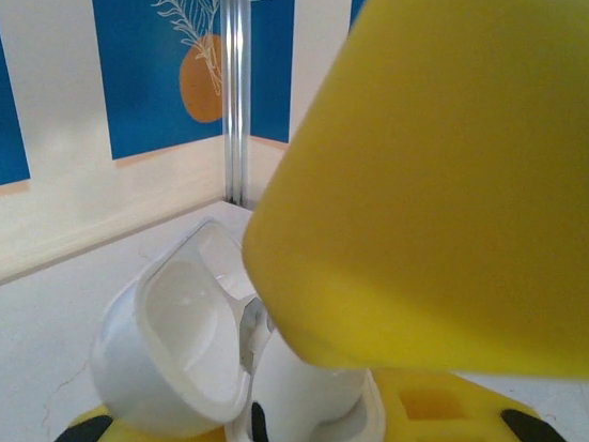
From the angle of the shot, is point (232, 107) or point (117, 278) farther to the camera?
point (232, 107)

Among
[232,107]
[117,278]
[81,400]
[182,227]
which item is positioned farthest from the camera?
[232,107]

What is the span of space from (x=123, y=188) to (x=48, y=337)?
295mm

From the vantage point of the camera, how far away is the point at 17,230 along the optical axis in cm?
58.3

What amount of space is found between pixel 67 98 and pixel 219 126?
0.315m

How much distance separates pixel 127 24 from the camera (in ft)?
2.073

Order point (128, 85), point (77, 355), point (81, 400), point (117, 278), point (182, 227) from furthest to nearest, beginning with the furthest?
point (182, 227)
point (128, 85)
point (117, 278)
point (77, 355)
point (81, 400)

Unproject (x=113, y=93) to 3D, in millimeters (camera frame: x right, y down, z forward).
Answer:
(-279, -197, 645)

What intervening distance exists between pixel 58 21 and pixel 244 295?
627 mm

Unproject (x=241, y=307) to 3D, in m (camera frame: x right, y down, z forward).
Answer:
(-0.009, 0.015, 0.075)

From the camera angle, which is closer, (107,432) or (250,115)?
(107,432)

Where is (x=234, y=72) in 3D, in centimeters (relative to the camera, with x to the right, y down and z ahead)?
(-11.7, -29.1, 81.7)

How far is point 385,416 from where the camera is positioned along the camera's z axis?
0.058 meters

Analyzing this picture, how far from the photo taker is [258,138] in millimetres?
865

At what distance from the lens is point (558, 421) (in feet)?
1.304

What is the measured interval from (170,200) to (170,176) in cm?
4.8

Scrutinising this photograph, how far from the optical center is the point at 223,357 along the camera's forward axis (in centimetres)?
6.1

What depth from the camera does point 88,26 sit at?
1.917 feet

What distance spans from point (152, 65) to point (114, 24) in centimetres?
8.6

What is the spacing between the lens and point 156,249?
671mm

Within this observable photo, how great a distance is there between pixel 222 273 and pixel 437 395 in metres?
0.044

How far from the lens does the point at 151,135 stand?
0.723m

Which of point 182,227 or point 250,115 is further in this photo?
point 250,115
